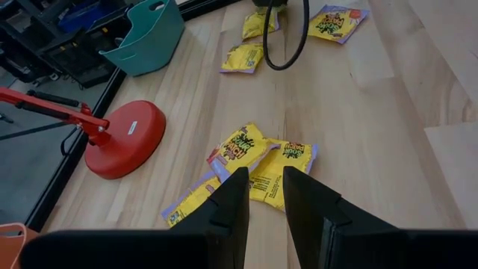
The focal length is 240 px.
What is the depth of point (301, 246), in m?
0.082
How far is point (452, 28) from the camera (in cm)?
29.5
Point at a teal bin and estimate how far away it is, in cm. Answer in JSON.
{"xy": [142, 55], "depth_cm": 49.5}
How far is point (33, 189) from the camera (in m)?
2.025
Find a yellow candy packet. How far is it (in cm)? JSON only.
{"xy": [332, 25], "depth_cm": 37.0}
